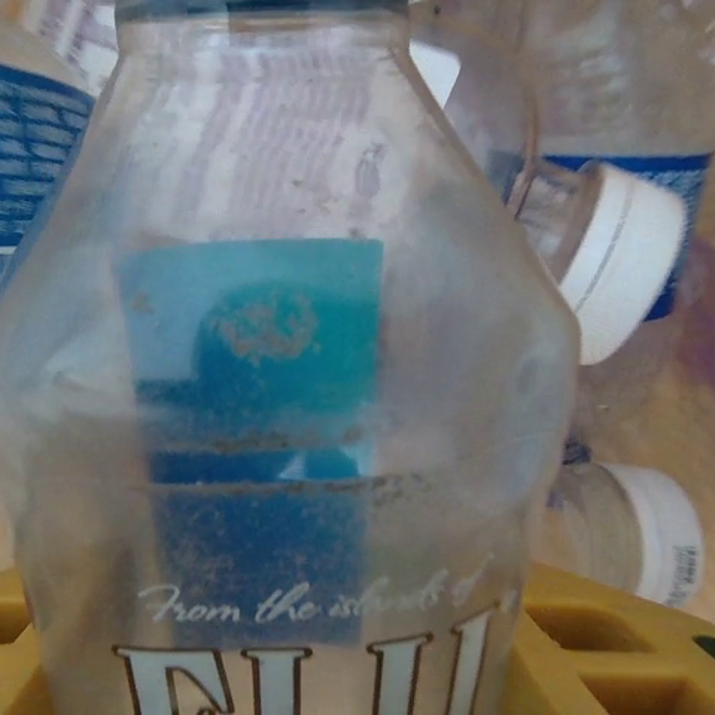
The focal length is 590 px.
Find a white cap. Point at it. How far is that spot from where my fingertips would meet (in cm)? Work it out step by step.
Where the fingertips would meet: at (284, 565), depth ≈ 9.4 cm
White cap: at (635, 261), depth ≈ 12.1 cm
Forward = object depth - fingertip depth = 12.1 - 9.4 = 2.7 cm
Right of the fingertips ≈ 7.3 cm
Down from the fingertips ≈ -5.3 cm
Distance = √(forward² + right² + down²) = √(2.7² + 7.3² + (-5.3)²) = 9.4 cm
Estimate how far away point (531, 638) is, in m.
0.063
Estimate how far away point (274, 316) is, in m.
0.050
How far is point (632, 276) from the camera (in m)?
0.121
